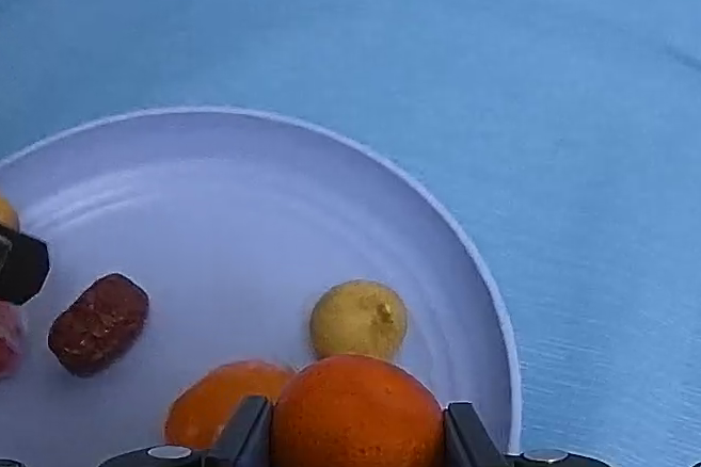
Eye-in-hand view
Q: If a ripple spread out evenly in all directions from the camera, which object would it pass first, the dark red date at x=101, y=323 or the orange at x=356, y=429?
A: the orange
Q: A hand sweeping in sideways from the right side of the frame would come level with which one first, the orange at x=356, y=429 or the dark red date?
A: the orange
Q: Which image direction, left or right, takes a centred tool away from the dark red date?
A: right
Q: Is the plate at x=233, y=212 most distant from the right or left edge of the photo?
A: right
